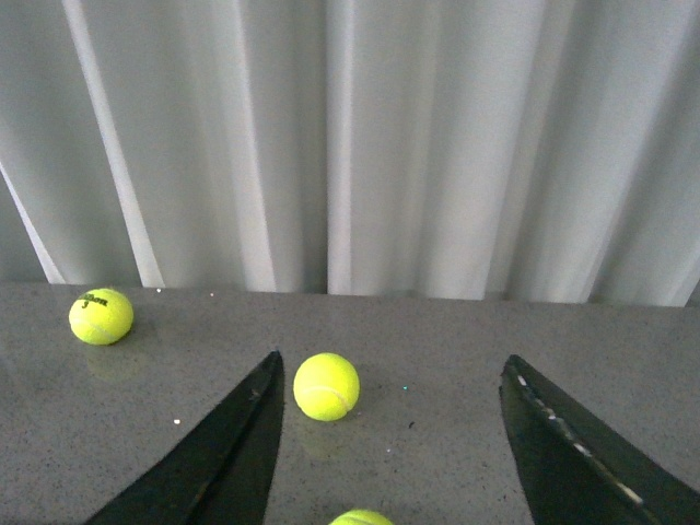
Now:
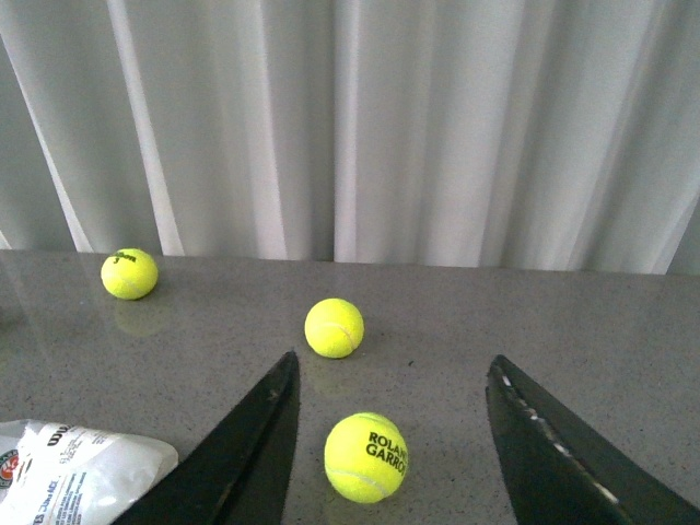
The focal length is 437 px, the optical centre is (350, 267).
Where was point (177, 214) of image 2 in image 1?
[155, 246]
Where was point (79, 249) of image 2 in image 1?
[50, 280]
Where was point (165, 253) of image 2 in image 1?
[144, 284]
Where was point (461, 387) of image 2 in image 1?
[467, 457]
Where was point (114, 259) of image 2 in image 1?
[82, 303]
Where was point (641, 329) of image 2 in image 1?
[662, 377]
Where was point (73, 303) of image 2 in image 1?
[40, 349]
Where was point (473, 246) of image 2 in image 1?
[477, 277]
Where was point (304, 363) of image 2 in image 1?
[293, 425]
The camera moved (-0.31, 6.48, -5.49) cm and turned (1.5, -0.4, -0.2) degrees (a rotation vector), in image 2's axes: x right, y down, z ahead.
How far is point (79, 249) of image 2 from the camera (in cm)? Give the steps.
In image 1: (50, 280)
Lens distortion: small
Without the rotation = (50, 280) rotated by (-1.5, 0.4, 0.2) degrees = (54, 290)
Disparity in y = 290 - 249 = 41 px
Pixels from centre = 290 - 267 = 23 px
Depth = (focal length × move down - pixels from centre × move ahead) / disparity = (437 × 6.48 - 23 × (-5.49)) / 41 = (2831.76 - (-126.27)) / 41 = 2958.03 / 41 = 72.1 cm
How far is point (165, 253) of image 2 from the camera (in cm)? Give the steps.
In image 1: (144, 284)
Lens distortion: small
Without the rotation = (144, 284) rotated by (-1.5, 0.4, 0.2) degrees = (147, 295)
Disparity in y = 295 - 253 = 42 px
Pixels from centre = 295 - 267 = 28 px
Depth = (focal length × move down - pixels from centre × move ahead) / disparity = (437 × 6.48 - 28 × (-5.49)) / 42 = (2831.76 - (-153.72)) / 42 = 2985.48 / 42 = 71.1 cm
